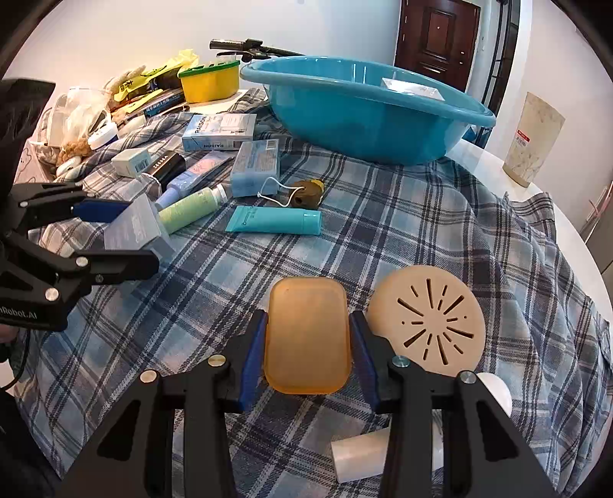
Nearer to camera: the surface at (335, 211), or the amber soap bar at (307, 335)?
Answer:
amber soap bar at (307, 335)
Depth of the surface at (132, 394) from the viewer in inches? Just the number.
Answer:
2.0
Which of the surface at (228, 390) or the surface at (490, 358) is the shorter distance from the camera?
Answer:
surface at (228, 390)
